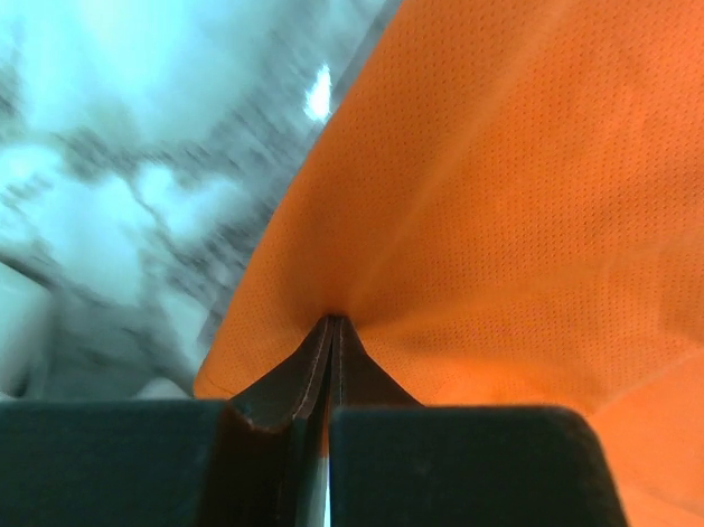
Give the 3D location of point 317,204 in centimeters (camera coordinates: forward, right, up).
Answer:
(12.2, -1.0, 1.6)

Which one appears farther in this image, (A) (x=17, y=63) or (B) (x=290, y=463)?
(A) (x=17, y=63)

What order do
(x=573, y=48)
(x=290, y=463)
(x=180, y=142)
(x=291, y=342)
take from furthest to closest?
(x=291, y=342)
(x=180, y=142)
(x=573, y=48)
(x=290, y=463)

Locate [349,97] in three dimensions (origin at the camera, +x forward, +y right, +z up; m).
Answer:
(0.104, -0.001, 0.039)

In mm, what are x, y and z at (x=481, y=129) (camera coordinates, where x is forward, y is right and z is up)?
(108, 32, 33)

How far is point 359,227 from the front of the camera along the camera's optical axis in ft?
0.417

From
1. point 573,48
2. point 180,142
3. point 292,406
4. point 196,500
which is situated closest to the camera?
point 196,500

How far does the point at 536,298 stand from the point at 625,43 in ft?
0.230

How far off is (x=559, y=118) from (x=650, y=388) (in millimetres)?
105

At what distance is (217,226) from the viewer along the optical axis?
13.4 centimetres

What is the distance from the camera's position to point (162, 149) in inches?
4.70

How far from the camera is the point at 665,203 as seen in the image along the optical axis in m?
0.110

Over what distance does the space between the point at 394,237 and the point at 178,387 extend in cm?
11.6

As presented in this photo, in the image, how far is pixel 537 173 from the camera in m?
0.112

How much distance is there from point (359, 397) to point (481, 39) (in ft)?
0.260

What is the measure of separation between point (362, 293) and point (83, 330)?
0.397ft

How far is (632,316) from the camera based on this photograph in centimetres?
13.2

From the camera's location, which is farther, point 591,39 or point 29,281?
point 29,281

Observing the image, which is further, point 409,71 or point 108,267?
point 108,267

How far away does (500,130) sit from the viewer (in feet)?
0.351

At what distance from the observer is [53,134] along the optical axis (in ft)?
0.399

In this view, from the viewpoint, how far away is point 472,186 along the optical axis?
0.116m

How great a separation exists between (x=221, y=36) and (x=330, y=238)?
0.192ft
